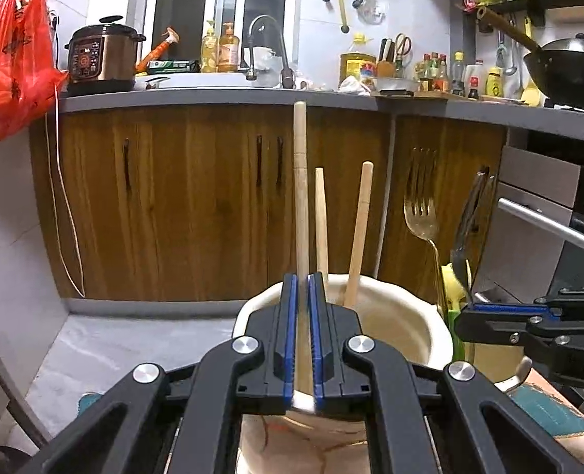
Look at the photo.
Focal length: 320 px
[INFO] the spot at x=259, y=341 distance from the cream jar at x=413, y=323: 7.9 cm
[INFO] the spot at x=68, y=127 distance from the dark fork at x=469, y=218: 103.2 cm
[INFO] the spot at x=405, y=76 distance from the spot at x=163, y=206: 114.0 cm
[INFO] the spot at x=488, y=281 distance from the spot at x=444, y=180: 28.6 cm
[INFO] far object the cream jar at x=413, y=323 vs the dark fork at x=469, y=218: the dark fork
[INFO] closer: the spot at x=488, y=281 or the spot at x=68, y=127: the spot at x=488, y=281
